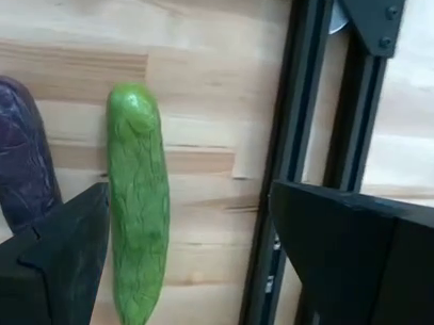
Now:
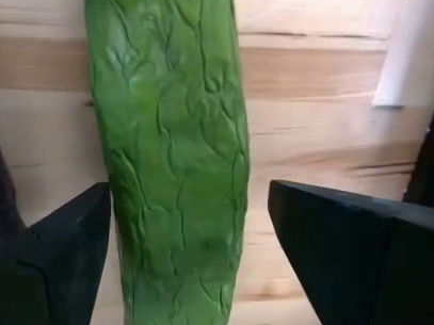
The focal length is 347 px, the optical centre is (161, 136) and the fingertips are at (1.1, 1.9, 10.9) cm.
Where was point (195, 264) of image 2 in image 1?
[148, 244]
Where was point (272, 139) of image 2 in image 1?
[186, 192]
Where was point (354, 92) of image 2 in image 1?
[222, 171]
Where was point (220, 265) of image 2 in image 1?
[159, 245]
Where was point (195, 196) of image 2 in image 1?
[148, 213]
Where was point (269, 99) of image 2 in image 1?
[184, 174]
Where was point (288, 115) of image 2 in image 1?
[193, 181]
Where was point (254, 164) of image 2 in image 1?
[175, 203]
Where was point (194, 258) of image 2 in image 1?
[147, 240]
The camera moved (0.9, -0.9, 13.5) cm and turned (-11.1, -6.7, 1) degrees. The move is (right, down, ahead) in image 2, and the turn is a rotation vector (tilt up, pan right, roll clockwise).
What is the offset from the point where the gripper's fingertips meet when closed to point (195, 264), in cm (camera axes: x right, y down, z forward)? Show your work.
In image 1: (148, 244)
Lens distortion: small
Corrected for the turn = (148, 244) rotated by (11.1, 6.7, -1) degrees = (190, 174)
Parallax in y = 174 - 264 = -90 px
Pixels from centre = 174 - 136 = 38 px
Depth = (focal length · move down - pixels from centre · move ahead) / parallax = (347 · (-0.9) - 38 · 13.5) / (-90) = (-312.3 - 513) / (-90) = -825.3 / (-90) = 9.2 cm
Right of the camera = (x - centre x) · depth / focal length = (195 - 161) · 9.2 / 347 = 0.9 cm
Down from the camera = (y - centre y) · depth / focal length = (264 - 136) · 9.2 / 347 = 3.4 cm
Offset = (right, down, depth) - fingertips = (0.9, 3.4, 9.2) - (1.1, 1.9, 10.9) = (-0.2, 1.5, -1.7) cm
Would the fingertips close on that exact spot? yes
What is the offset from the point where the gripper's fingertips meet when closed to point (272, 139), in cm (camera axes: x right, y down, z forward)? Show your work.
In image 1: (186, 192)
Lens distortion: small
Corrected for the turn = (186, 192) rotated by (11.1, 6.7, -1) degrees = (227, 124)
Parallax in x = 227 - 272 = -45 px
Pixels from centre = 227 - 161 = 66 px
Depth = (focal length · move right - pixels from centre · move ahead) / parallax = (347 · 0.9 - 66 · 13.5) / (-45) = (312.3 - 891) / (-45) = -578.7 / (-45) = 12.9 cm
Right of the camera = (x - centre x) · depth / focal length = (272 - 161) · 12.9 / 347 = 4.1 cm
Down from the camera = (y - centre y) · depth / focal length = (139 - 136) · 12.9 / 347 = 0.1 cm
Offset = (right, down, depth) - fingertips = (4.1, 0.1, 12.9) - (1.1, 1.9, 10.9) = (3.0, -1.8, 2.0) cm
Would the fingertips close on that exact spot? no
